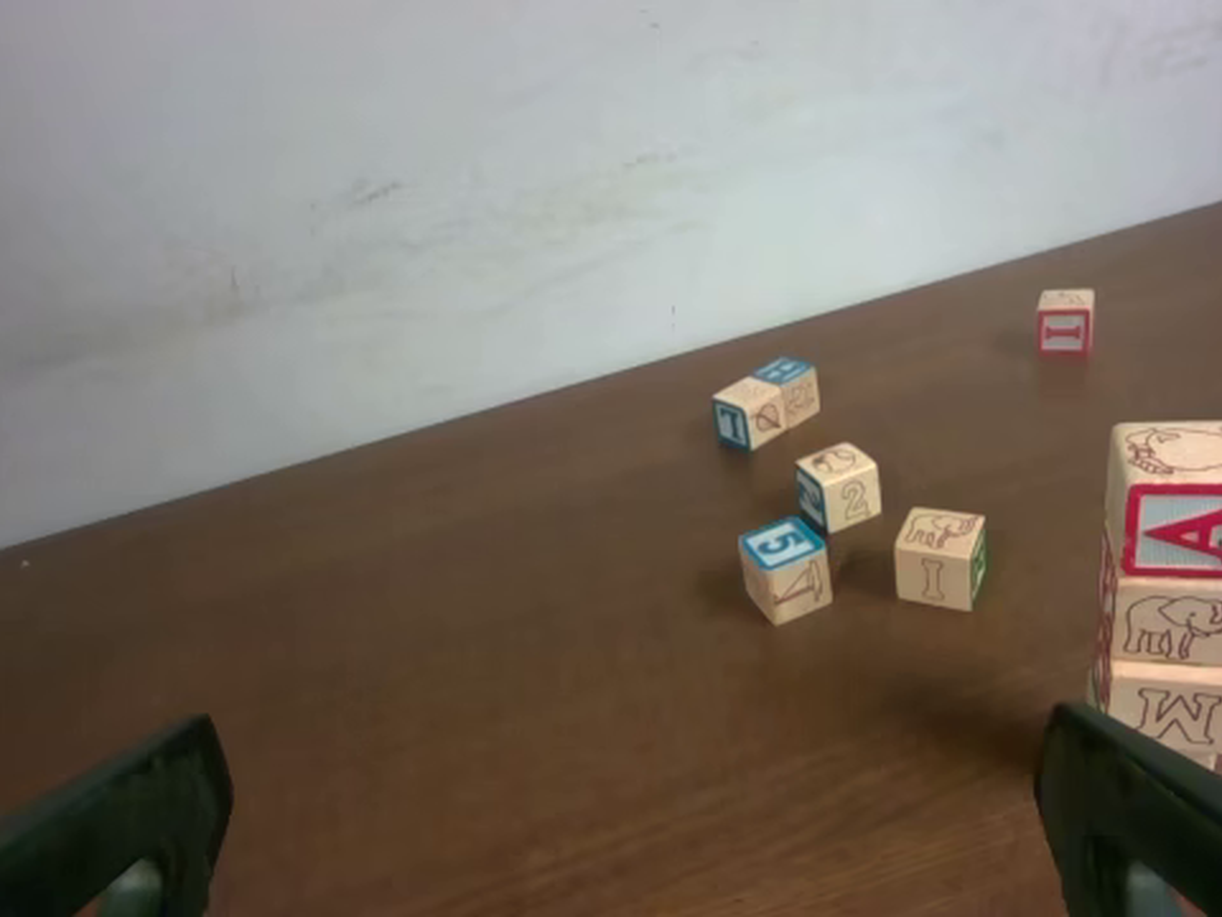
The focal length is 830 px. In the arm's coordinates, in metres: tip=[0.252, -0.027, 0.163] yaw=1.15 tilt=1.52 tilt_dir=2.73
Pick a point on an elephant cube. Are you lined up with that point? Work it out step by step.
Elephant cube: at (1179, 620)
Going straight down, the gripper lands: below the picture
Error right in the picture ≈ 0.126 m
Error up in the picture ≈ 0.103 m
Picture right, in the arm's axes = (cos(yaw), sin(yaw)) = (cos(1.15), sin(1.15)) = (0.408, 0.913)
Picture up, in the arm's axes = (-sin(yaw), cos(yaw)) = (-0.913, 0.408)
Move = error right × picture right + error up × picture up = 0.126 × (0.408, 0.913) + 0.103 × (-0.913, 0.408) = (-0.043, 0.157) m
New position = tip + move = (0.252, -0.027) + (-0.043, 0.157) = (0.209, 0.130) m
Length of the move = √((-0.043)² + 0.157²) = 0.163 m
Lined up (within 0.02 m)? 0.163 ≥ 0.02, so no
